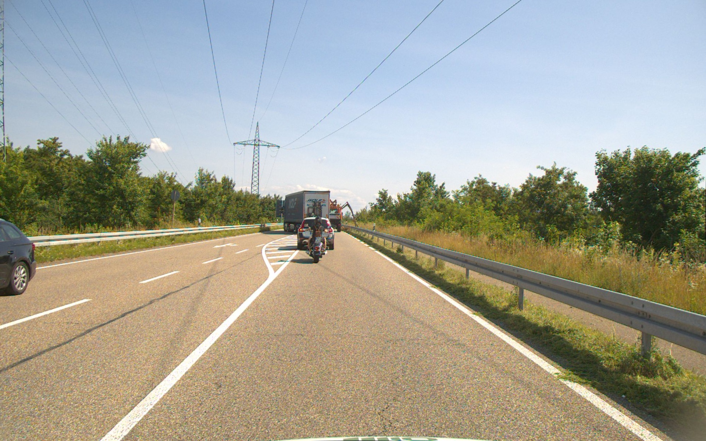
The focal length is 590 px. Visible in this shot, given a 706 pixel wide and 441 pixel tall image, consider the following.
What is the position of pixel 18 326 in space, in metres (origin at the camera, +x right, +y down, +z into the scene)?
(-4.61, 1.42, 8.04)

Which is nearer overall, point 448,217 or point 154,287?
point 154,287

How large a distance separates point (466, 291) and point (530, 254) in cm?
730

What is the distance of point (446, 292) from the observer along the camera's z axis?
1258cm

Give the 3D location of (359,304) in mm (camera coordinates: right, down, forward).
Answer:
(15, 1493, 10558)

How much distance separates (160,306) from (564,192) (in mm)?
33942

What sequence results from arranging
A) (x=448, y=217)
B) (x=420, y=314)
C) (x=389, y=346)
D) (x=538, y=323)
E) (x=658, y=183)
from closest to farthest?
(x=389, y=346) → (x=538, y=323) → (x=420, y=314) → (x=658, y=183) → (x=448, y=217)

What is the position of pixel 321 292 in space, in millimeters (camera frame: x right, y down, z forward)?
(-771, 1480, 12183)

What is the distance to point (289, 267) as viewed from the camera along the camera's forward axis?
18.5m

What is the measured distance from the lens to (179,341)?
7.23m

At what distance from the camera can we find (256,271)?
16926 mm

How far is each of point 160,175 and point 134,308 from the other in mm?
49110

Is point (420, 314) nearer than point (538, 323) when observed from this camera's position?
No

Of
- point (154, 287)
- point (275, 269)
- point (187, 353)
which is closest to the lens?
point (187, 353)

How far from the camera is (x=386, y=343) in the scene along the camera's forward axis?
23.9 ft

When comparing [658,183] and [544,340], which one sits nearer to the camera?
[544,340]

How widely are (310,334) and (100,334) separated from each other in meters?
2.69

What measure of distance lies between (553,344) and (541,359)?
33.1 inches

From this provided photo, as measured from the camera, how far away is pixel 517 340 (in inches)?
300

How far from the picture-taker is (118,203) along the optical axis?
36.2 meters

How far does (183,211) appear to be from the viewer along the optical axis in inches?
2327

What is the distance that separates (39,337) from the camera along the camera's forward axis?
7.43 metres

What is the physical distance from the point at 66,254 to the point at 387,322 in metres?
14.6
